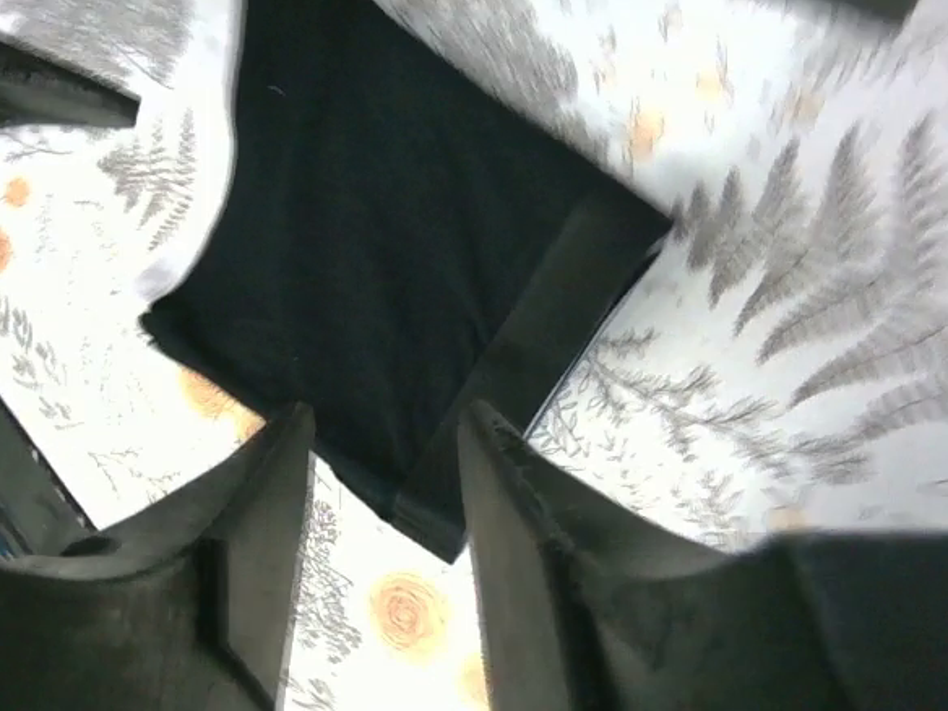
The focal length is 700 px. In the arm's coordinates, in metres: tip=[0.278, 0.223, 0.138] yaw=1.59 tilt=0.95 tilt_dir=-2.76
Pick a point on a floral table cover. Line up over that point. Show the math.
Floral table cover: pixel (820, 379)
Going straight down, the gripper lands at: (548, 372)
Offset right in the image ≈ 0.092 m
Offset up in the image ≈ 0.000 m
Image right, in the arm's axes = (cos(yaw), sin(yaw)) = (cos(1.59), sin(1.59)) = (-0.019, 1.000)
Image up, in the arm's axes = (-sin(yaw), cos(yaw)) = (-1.000, -0.019)
Move = offset right × image right + offset up × image up = 0.092 × (-0.019, 1.000) + 0.000 × (-1.000, -0.019) = (-0.002, 0.092) m
Target = tip + move = (0.278, 0.223) + (-0.002, 0.092) = (0.276, 0.315) m
Length of the move = √((-0.002)² + 0.092²) = 0.092 m
Already lined up (within 0.02 m)? 0.092 ≥ 0.02, so no
